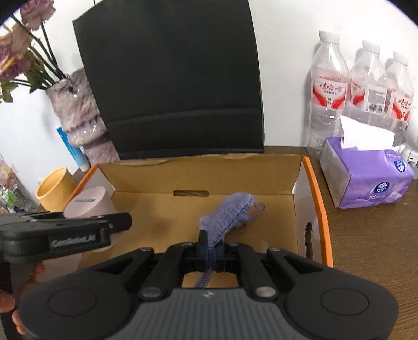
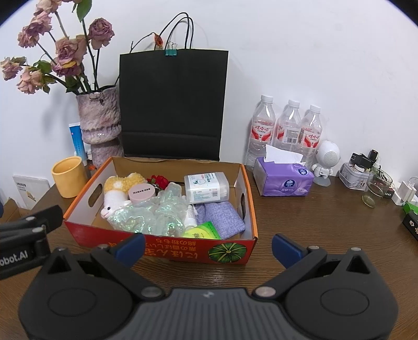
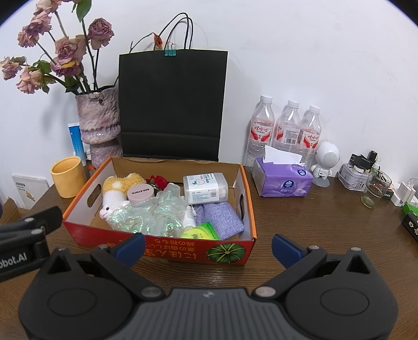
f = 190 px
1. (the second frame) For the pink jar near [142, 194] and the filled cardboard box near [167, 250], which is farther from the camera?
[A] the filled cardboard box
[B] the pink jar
[B] the pink jar
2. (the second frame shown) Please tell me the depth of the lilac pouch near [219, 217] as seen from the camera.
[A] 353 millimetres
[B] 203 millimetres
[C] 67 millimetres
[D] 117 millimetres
[A] 353 millimetres
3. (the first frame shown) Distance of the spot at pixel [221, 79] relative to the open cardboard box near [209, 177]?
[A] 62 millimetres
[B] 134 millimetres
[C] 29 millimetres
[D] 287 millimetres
[B] 134 millimetres
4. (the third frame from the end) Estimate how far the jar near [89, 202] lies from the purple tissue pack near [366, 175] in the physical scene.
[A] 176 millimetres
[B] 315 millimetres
[B] 315 millimetres
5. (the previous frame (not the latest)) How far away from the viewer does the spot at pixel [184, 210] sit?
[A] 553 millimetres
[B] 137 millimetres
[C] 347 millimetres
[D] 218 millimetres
[C] 347 millimetres
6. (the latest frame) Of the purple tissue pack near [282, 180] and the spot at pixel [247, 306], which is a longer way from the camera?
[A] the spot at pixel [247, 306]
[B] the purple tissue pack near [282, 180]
[B] the purple tissue pack near [282, 180]
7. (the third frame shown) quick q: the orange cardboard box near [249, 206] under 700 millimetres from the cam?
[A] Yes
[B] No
[A] Yes
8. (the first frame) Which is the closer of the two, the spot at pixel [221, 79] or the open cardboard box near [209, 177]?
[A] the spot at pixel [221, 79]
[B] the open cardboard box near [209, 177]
[A] the spot at pixel [221, 79]
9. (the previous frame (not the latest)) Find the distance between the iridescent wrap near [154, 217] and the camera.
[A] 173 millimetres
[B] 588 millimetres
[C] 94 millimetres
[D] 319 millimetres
[D] 319 millimetres
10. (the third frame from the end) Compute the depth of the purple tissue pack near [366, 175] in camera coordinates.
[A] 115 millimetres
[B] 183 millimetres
[B] 183 millimetres
